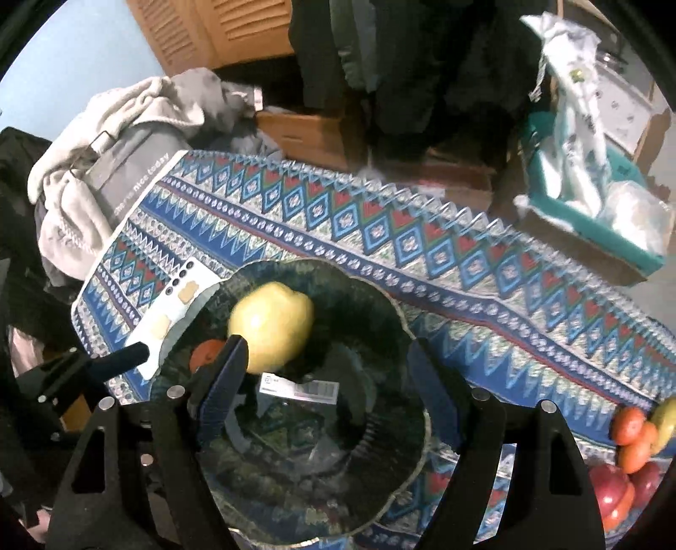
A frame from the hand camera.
[INFO] pixel (x=349, y=477) depth from viewpoint: 16.5 cm.
[INFO] pixel (x=236, y=426) depth from viewpoint: 20.8 cm.
[INFO] pixel (x=284, y=461) depth from viewpoint: 18.6 cm.
[INFO] pixel (x=356, y=312) depth from viewpoint: 21.0 cm.
[INFO] pixel (x=473, y=316) depth from viewpoint: 19.3 cm.
